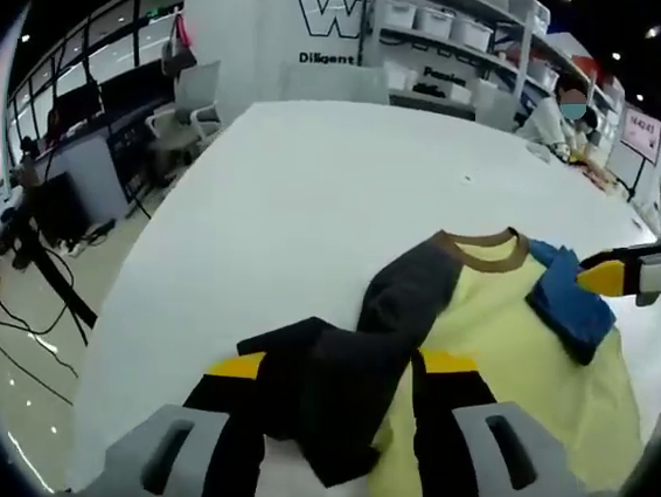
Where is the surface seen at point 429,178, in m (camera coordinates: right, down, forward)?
(0.159, -0.112, 0.367)

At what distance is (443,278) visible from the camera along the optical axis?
210 mm

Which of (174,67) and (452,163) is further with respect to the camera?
(174,67)

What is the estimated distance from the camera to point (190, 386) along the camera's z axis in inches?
5.28

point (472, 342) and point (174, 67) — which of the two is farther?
point (174, 67)

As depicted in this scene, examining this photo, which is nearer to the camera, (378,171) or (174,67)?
(378,171)

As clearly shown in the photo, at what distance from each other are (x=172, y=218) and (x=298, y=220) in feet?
0.54

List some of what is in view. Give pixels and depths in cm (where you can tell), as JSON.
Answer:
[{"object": "white table", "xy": [303, 198], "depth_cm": 30.2}, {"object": "brown collar", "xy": [484, 248], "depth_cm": 24.6}, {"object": "stand", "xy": [56, 280]}, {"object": "person", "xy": [564, 112]}, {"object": "yellow shirt", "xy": [501, 350], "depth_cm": 15.6}, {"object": "blue sleeve", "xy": [571, 303]}]

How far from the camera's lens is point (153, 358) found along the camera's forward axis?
14.3 cm

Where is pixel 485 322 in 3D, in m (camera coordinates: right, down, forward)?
(0.132, 0.063, 0.175)

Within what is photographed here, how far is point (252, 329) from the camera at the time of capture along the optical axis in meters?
0.17

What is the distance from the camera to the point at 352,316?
18.8 cm

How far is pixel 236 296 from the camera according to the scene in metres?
0.19

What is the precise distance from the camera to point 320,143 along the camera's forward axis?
446 millimetres

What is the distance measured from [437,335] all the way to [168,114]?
2131 mm

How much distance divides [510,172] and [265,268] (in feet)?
1.89

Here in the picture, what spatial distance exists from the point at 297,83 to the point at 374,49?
1.17 meters

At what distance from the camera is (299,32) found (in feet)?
5.43
